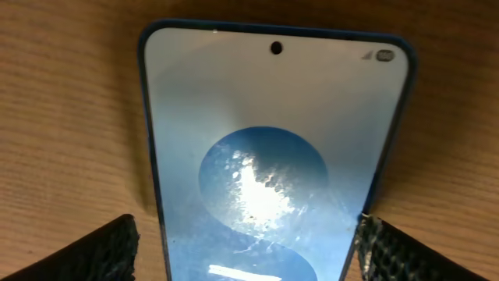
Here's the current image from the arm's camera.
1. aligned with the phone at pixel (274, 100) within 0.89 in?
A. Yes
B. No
B
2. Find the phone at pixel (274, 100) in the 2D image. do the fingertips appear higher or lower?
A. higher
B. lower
B
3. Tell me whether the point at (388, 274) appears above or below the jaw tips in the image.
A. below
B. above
A
